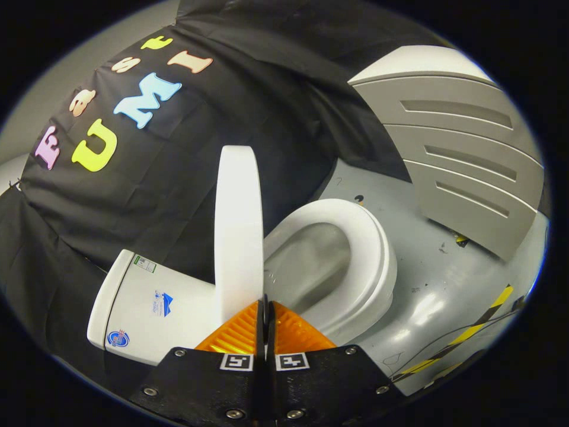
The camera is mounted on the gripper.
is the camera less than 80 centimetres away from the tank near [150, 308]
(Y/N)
Y

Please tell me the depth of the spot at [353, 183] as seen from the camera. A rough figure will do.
Approx. 104 centimetres

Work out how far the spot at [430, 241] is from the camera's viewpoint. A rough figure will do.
Approx. 58 centimetres

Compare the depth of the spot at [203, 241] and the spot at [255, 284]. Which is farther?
The spot at [203, 241]

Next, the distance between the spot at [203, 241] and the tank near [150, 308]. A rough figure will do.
Approx. 78 centimetres

